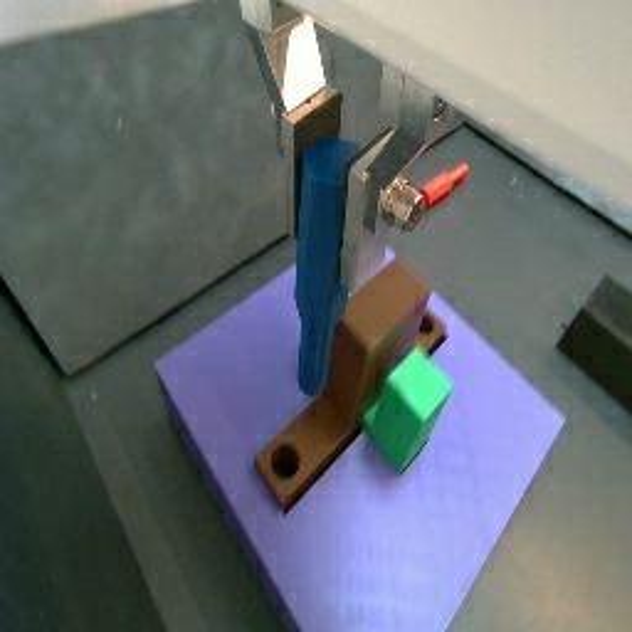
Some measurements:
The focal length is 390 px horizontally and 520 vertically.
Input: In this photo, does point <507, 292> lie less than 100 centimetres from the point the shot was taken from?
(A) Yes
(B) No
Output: A
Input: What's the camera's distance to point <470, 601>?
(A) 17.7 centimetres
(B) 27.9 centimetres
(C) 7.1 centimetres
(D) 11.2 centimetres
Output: B
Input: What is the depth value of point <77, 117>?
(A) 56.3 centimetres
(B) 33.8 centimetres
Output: B
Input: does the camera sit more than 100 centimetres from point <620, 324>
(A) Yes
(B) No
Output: B
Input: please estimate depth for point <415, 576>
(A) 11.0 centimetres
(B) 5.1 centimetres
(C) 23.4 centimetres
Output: C
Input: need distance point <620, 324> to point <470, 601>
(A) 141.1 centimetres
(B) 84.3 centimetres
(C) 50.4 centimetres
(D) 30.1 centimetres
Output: D
